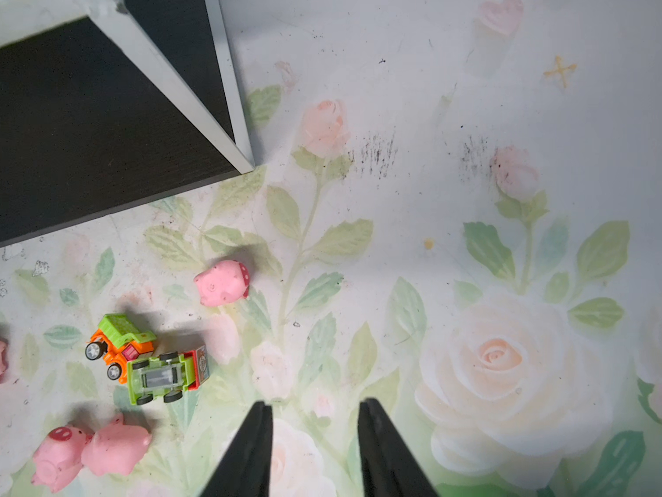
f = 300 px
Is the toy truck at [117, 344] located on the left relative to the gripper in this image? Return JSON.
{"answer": true}
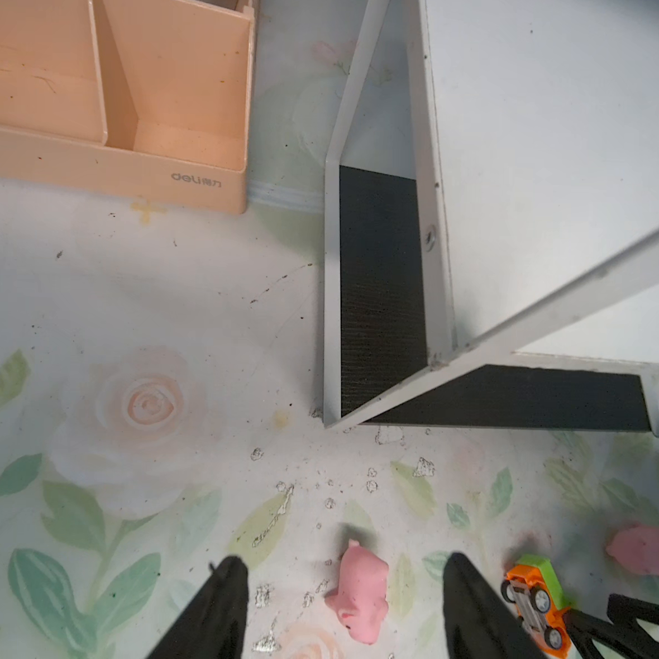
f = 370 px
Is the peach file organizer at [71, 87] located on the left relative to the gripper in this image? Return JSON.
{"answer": true}
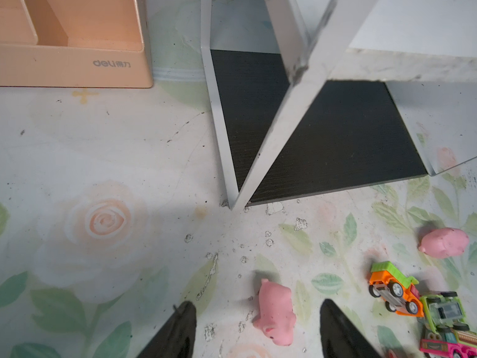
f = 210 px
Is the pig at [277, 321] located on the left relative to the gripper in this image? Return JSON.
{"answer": false}
